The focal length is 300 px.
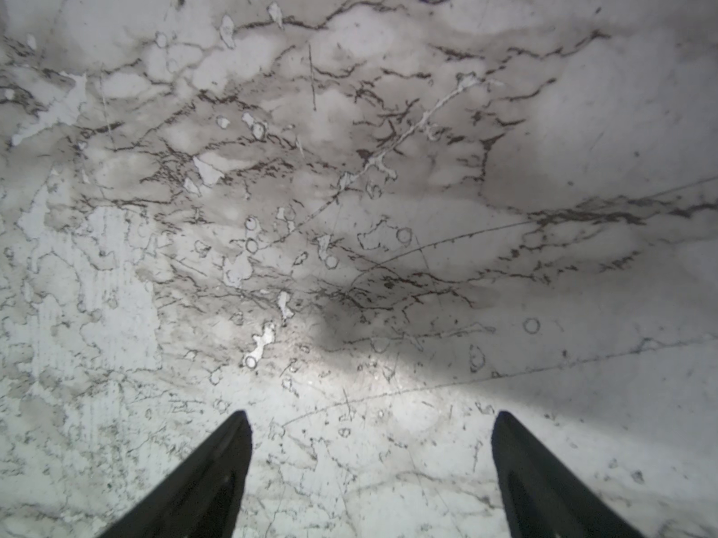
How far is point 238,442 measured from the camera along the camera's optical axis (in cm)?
8.9

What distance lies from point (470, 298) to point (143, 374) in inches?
5.87

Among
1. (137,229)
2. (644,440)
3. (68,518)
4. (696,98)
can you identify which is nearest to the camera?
(696,98)

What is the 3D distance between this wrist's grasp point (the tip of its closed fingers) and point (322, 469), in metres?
0.056

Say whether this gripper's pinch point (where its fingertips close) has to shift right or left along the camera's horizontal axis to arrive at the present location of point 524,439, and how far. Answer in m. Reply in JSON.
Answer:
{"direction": "right", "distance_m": 0.040}

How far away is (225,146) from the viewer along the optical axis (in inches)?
4.51

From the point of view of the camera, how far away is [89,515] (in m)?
0.174

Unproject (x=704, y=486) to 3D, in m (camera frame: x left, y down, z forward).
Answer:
(-0.121, 0.071, 0.102)

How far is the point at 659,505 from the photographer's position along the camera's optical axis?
10.6 cm

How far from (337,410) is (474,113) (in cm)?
11.7

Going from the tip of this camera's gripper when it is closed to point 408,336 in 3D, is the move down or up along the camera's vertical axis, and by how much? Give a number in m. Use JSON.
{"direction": "up", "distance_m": 0.024}

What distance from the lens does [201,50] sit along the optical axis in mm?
109

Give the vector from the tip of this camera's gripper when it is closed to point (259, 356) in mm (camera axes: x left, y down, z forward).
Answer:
(45, -13, 34)

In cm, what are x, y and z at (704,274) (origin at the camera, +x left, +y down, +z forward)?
(-10.8, 0.1, 8.9)

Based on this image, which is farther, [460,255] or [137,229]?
[137,229]

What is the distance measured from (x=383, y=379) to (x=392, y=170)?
75 mm

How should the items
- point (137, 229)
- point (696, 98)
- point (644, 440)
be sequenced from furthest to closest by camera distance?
point (137, 229) > point (644, 440) > point (696, 98)

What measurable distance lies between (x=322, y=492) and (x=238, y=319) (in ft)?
0.267

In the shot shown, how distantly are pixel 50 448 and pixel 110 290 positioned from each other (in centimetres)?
10.0

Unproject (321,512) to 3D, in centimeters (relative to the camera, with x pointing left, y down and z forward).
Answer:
(1.6, 10.2, 14.0)

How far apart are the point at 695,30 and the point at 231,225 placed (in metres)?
0.157

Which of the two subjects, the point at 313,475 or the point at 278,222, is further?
the point at 313,475

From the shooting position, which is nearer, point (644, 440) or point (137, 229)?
point (644, 440)

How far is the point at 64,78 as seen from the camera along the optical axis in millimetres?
124

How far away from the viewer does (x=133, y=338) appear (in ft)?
0.469

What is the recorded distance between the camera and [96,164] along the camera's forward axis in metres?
0.129

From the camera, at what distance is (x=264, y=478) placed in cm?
14.3
